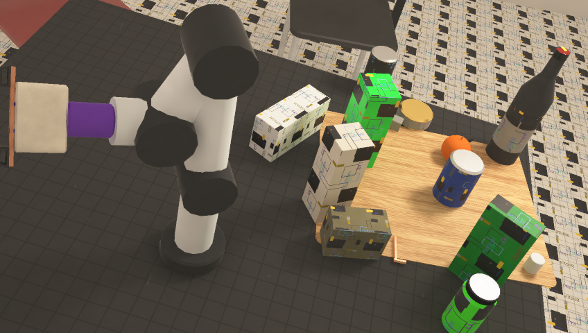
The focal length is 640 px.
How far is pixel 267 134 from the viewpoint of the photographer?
4.270 ft

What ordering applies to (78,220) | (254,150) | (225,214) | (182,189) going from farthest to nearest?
(254,150) > (225,214) > (78,220) > (182,189)

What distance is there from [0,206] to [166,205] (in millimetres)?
286

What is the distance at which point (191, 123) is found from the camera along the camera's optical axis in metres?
0.89

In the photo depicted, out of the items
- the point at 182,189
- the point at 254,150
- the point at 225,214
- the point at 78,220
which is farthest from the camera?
the point at 254,150

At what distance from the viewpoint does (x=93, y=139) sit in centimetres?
127.3

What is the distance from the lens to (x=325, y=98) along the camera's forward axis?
1.39 meters

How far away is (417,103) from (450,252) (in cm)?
43.1

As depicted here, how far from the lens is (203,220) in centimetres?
102.8

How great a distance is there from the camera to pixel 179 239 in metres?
1.07

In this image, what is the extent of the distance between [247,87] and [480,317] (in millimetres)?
568

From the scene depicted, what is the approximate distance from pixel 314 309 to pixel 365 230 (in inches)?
6.65

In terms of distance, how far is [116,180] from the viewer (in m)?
1.21

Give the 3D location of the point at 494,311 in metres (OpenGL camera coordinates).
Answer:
(0.373, -0.270, -1.183)

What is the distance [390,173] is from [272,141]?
0.910 feet

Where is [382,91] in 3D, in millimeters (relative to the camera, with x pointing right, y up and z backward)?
(175, 147, -1258)

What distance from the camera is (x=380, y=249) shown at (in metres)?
1.19

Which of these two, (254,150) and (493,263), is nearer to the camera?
(493,263)

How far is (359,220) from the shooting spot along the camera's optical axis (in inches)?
45.77

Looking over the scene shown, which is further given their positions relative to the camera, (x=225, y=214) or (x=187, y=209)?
(x=225, y=214)

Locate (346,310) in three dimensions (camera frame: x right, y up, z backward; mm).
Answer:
(91, -251, -1113)

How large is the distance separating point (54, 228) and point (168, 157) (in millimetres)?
335

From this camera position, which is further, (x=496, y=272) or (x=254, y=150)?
(x=254, y=150)
